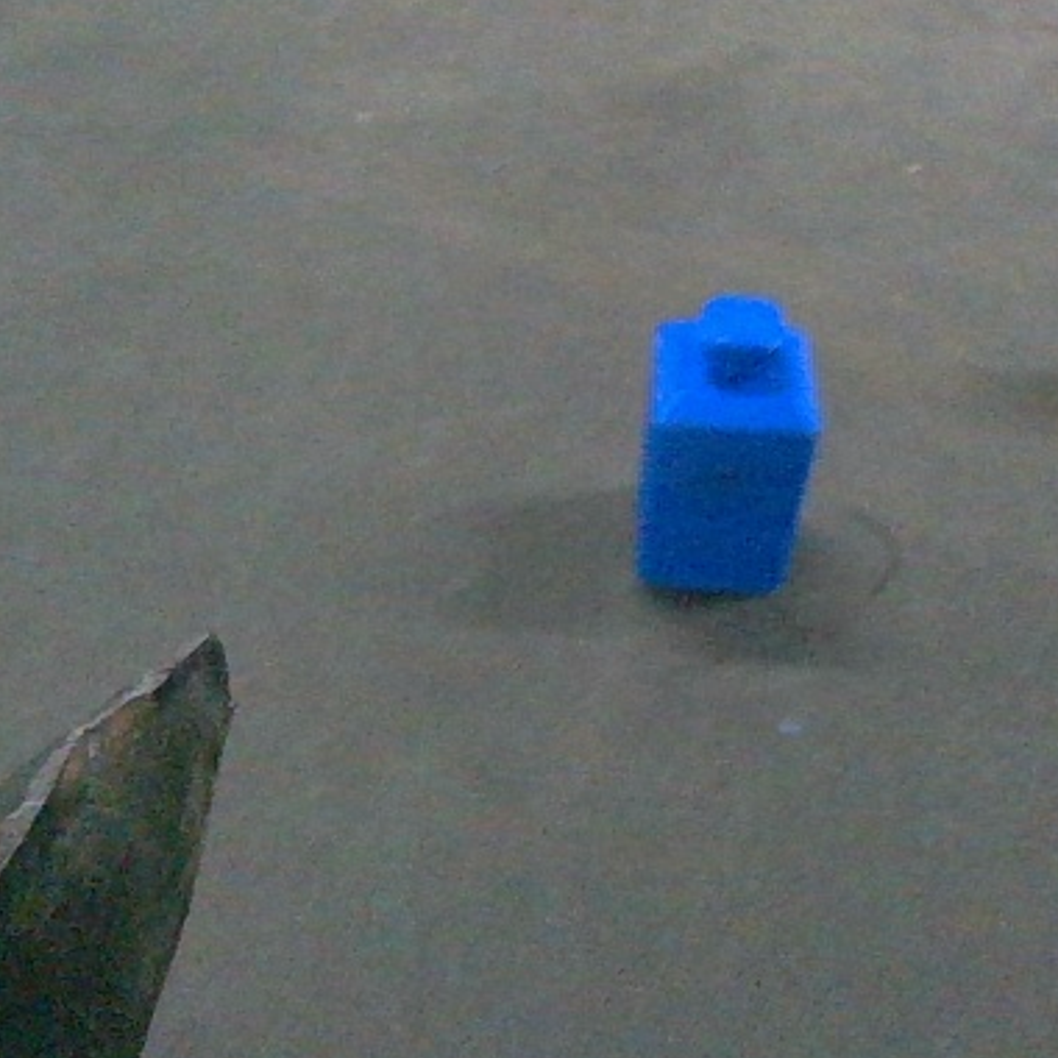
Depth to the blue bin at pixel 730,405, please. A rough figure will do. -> around 314mm
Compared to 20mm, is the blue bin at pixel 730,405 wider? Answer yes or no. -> yes
